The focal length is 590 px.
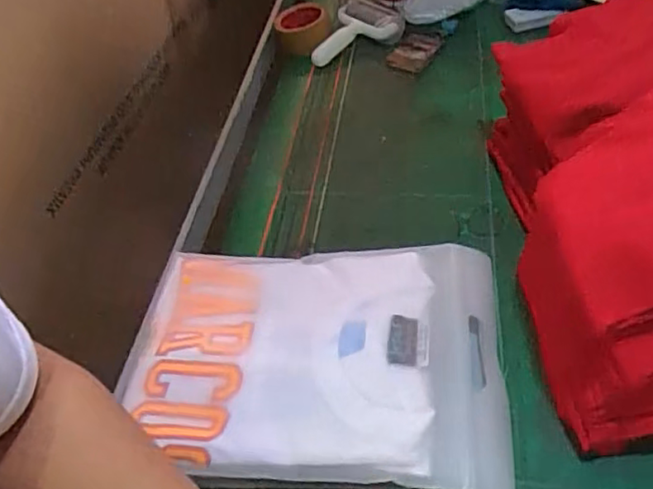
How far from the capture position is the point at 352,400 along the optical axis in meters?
0.527

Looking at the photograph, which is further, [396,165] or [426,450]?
[396,165]

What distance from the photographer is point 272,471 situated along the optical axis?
51.6cm

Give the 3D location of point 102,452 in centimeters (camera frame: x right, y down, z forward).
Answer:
(-14.3, 13.3, 39.9)

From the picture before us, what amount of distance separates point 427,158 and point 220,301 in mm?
449

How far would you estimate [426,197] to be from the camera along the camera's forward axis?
929 mm

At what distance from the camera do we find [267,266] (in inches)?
25.63

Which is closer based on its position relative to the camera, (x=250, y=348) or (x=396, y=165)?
(x=250, y=348)

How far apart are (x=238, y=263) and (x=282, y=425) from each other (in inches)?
7.80

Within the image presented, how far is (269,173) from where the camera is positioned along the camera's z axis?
931mm

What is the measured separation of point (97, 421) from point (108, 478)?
0.037 m

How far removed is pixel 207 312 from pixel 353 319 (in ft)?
0.499

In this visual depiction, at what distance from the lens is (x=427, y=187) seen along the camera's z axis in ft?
3.044

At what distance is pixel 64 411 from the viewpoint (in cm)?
40.7

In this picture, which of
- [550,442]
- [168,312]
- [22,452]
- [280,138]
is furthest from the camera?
[280,138]

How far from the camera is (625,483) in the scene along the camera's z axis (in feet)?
1.658

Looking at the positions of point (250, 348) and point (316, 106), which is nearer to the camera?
point (250, 348)

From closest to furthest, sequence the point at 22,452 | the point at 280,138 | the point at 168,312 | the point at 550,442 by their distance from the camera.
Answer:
the point at 22,452 < the point at 550,442 < the point at 168,312 < the point at 280,138

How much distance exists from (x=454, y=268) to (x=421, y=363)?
11.7cm

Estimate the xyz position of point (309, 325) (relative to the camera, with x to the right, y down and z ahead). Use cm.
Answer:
(-1.5, 7.7, 56.9)

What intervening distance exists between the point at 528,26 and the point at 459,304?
0.695 m

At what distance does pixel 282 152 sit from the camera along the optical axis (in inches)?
36.83

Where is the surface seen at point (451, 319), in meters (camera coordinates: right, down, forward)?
(0.124, 0.073, 0.580)
